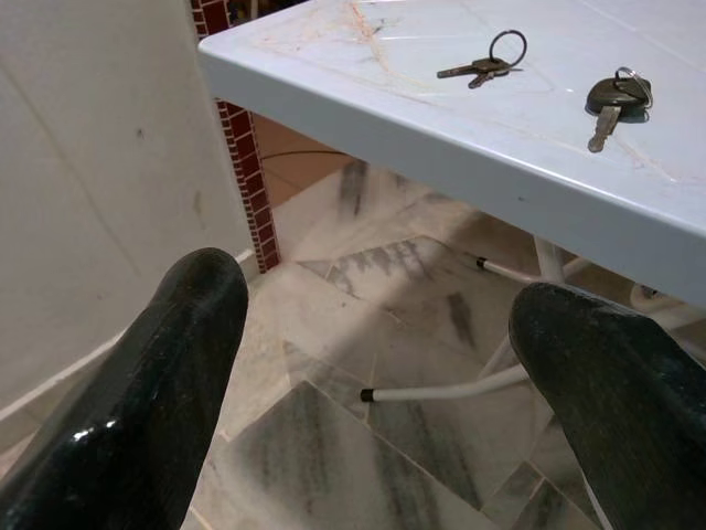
> Estimate the camera's range to the spot at pixel <423, 258>. Round it.
1.22 meters
> How far off is the spot at pixel <552, 314> from the spot at pixel <177, 306>? Round it.
0.07 meters
> If I'm looking through this camera, how far away is the spot at pixel <646, 146>? Round it.
0.26 meters
> Does the spot at pixel <654, 255> appear deeper in the image than the spot at pixel <177, 306>? (Y/N)
Y
> Estimate the true distance between the spot at pixel <325, 403> and the spot at pixel <646, 146>. Round it.
0.81 meters
> Compare the depth of the spot at pixel <265, 452> and the spot at pixel <552, 314>; which is closer to the camera?
the spot at pixel <552, 314>
> Work out how far the spot at pixel <325, 403> is from the camera's viewpoint. Round it.
0.94 meters
